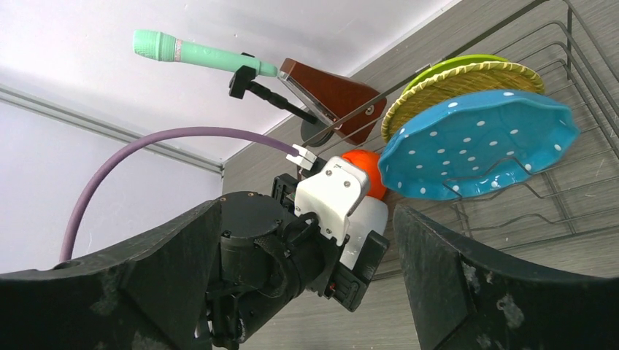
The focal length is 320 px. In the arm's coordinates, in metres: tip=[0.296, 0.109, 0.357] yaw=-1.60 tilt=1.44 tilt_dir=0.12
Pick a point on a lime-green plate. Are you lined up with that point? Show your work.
Lime-green plate: at (458, 61)
Spot straight below the gripper: (528, 290)
Error right in the image: about 0.038 m (as if seen from straight overhead; perspective puts the point's pixel left of the landing spot)
Error up in the image: about 0.215 m
Image right, in the arm's axes = (cos(yaw), sin(yaw)) = (cos(-1.60), sin(-1.60)) = (-0.029, -1.000)
Image up, in the arm's axes = (-sin(yaw), cos(yaw)) = (1.000, -0.029)
Move = error right * image right + error up * image up = 0.038 * (-0.029, -1.000) + 0.215 * (1.000, -0.029) = (0.214, -0.044) m
New position = tip + move = (0.296, 0.109) + (0.214, -0.044) = (0.510, 0.065) m
Distance to move = sqrt(0.214^2 + (-0.044)^2) = 0.218 m
Lined up (within 0.02 m)? 0.218 >= 0.02, so no
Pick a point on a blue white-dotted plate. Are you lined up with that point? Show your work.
Blue white-dotted plate: at (493, 125)
Spot straight below the gripper: (528, 290)
Error right in the image: about 0.044 m (as if seen from straight overhead; perspective puts the point's pixel left of the landing spot)
Error up in the image: about 0.138 m
Image right, in the arm's axes = (cos(yaw), sin(yaw)) = (cos(-1.60), sin(-1.60)) = (-0.029, -1.000)
Image up, in the arm's axes = (-sin(yaw), cos(yaw)) = (1.000, -0.029)
Move = error right * image right + error up * image up = 0.044 * (-0.029, -1.000) + 0.138 * (1.000, -0.029) = (0.137, -0.048) m
New position = tip + move = (0.296, 0.109) + (0.137, -0.048) = (0.433, 0.061) m
Distance to move = sqrt(0.137^2 + (-0.048)^2) = 0.145 m
Lined up (within 0.02 m)? 0.145 >= 0.02, so no
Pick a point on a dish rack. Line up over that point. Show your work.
Dish rack: at (558, 207)
Spot straight below the gripper: (528, 290)
Error right in the image: about 0.056 m
Error up in the image: about 0.085 m
Image right, in the arm's axes = (cos(yaw), sin(yaw)) = (cos(-1.60), sin(-1.60)) = (-0.029, -1.000)
Image up, in the arm's axes = (-sin(yaw), cos(yaw)) = (1.000, -0.029)
Move = error right * image right + error up * image up = 0.056 * (-0.029, -1.000) + 0.085 * (1.000, -0.029) = (0.083, -0.058) m
New position = tip + move = (0.296, 0.109) + (0.083, -0.058) = (0.379, 0.051) m
Distance to move = sqrt(0.083^2 + (-0.058)^2) = 0.101 m
Lined up to begin with (within 0.02 m)? 0.101 >= 0.02, so no
